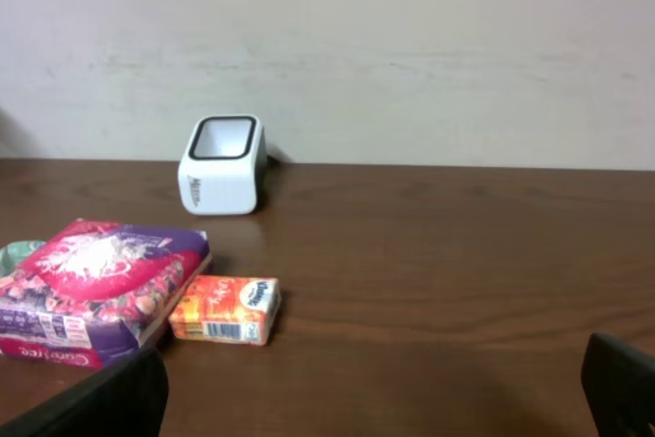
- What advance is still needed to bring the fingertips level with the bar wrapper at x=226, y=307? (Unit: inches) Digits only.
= 7
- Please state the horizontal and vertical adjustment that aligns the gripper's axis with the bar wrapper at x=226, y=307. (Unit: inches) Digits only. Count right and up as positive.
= (-4, -4)
